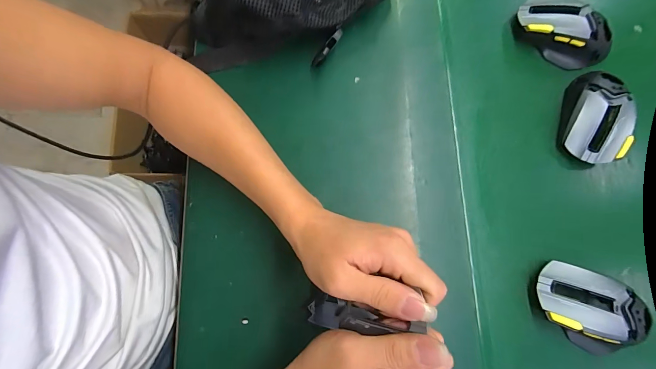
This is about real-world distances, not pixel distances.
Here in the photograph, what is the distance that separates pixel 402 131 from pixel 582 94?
0.673 feet

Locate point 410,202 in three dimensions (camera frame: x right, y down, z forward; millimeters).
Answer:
(90, 20, 346)

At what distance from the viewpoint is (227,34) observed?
0.372 m

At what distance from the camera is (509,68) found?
39.3 centimetres

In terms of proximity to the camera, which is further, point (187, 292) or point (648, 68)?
point (648, 68)

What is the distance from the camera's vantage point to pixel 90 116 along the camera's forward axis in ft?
3.251

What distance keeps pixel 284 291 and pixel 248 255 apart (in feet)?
0.177

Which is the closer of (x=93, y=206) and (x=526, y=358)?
(x=526, y=358)

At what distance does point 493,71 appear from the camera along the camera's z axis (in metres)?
0.392

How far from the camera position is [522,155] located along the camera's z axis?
0.369m

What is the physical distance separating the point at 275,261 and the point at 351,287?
141 millimetres

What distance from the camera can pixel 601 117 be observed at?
13.77 inches

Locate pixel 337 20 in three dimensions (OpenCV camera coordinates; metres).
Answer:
(0.011, -0.183, 0.356)

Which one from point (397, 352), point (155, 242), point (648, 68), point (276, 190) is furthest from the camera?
point (648, 68)

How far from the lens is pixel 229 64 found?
383mm

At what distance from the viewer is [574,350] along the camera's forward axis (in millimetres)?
320

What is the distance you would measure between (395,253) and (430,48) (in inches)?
11.03

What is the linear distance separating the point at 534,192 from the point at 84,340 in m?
0.489

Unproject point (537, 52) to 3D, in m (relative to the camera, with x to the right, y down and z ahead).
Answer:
(0.257, -0.161, 0.392)

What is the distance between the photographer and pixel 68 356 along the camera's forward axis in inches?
11.68

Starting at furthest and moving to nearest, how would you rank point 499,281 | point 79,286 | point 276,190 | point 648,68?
point 648,68
point 499,281
point 79,286
point 276,190

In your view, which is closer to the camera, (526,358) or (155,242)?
(526,358)

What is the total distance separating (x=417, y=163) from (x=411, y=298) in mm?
181
